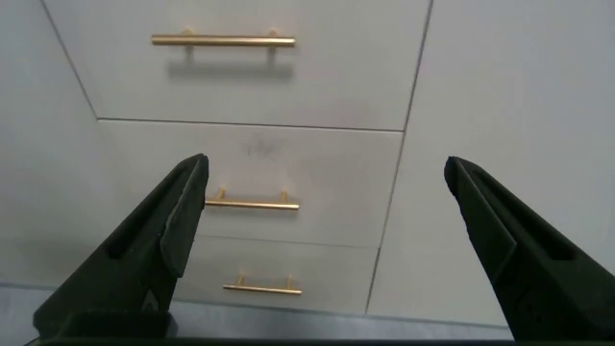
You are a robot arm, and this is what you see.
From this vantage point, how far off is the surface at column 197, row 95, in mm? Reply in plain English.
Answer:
Close to 379 millimeters.
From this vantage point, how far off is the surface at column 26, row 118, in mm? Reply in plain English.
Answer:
Close to 428 millimeters.
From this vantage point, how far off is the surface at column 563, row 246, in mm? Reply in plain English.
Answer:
Close to 78 millimeters.
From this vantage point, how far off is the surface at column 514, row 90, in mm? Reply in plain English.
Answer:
Close to 344 millimeters.
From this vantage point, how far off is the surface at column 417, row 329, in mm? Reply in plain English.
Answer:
Close to 690 millimeters.
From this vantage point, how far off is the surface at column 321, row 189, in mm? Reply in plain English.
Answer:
Close to 470 millimeters.
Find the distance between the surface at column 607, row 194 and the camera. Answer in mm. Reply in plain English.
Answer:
About 437 millimeters from the camera.
